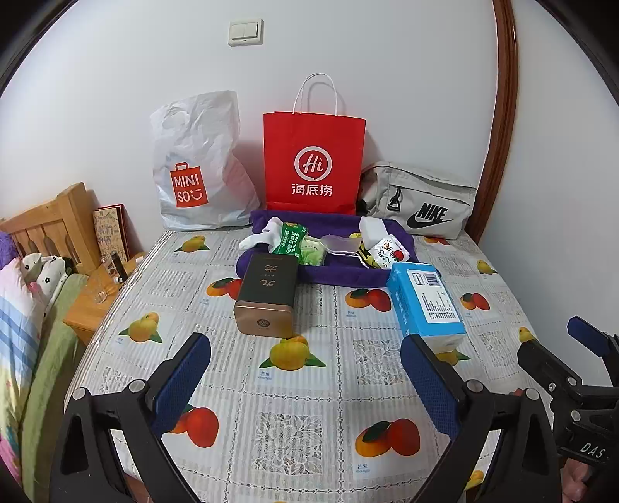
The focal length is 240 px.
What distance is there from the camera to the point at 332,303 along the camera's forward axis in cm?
39.5

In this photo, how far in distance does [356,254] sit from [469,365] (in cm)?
28.1

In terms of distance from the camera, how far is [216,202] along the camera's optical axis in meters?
0.482

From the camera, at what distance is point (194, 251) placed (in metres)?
0.483

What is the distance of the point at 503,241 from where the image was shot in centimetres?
58.6

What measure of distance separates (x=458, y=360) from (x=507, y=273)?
509 mm

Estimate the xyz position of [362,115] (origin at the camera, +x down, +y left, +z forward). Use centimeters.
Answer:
(-41.5, -15.3, 53.3)

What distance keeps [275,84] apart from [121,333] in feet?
2.139

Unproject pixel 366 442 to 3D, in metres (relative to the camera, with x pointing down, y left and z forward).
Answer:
(0.205, -0.071, 0.220)

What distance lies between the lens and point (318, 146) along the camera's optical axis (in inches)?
18.82

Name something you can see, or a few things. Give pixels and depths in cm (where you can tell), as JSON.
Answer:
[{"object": "green packet", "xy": [292, 238], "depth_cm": 45.7}, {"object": "white sock", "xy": [262, 237], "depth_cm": 43.9}, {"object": "fruit-print tablecloth", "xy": [293, 406], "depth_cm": 25.7}, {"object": "grey Nike bag", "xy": [421, 201], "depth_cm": 53.8}, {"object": "blue tissue pack", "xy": [423, 302], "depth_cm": 32.4}, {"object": "clear pouch", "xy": [338, 243]}]

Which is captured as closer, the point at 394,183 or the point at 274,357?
the point at 274,357

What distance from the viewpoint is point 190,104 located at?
0.338m

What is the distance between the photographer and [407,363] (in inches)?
4.06

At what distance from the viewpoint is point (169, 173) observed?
1.430 ft

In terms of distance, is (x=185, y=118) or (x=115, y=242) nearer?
(x=185, y=118)

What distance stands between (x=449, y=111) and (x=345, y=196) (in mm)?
452

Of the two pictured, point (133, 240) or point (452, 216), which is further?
point (133, 240)
